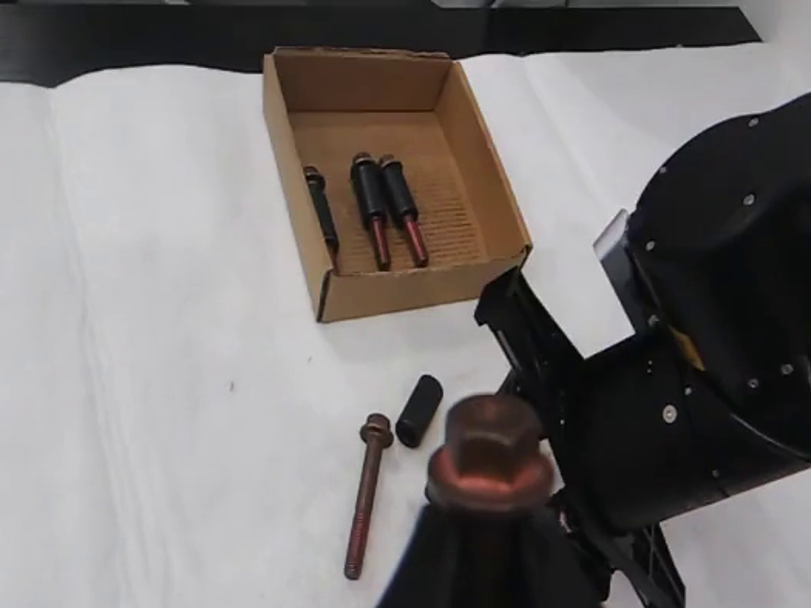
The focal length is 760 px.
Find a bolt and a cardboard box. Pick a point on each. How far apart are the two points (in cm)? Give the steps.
Bolt: pixel (484, 449), depth: about 9.8 cm
Cardboard box: pixel (427, 283), depth: about 41.3 cm
Offset across the image: about 5.3 cm
Depth offset = 41.3 - 9.8 = 31.5 cm
Straight-line distance = sqrt(offset across the image^2 + depth offset^2) = sqrt(5.3^2 + 31.5^2) = 31.9 cm
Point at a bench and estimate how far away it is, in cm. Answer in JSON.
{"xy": [141, 463], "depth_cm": 33.9}
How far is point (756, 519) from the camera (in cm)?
42.8
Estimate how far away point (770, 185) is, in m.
0.224
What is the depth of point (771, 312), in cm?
23.9
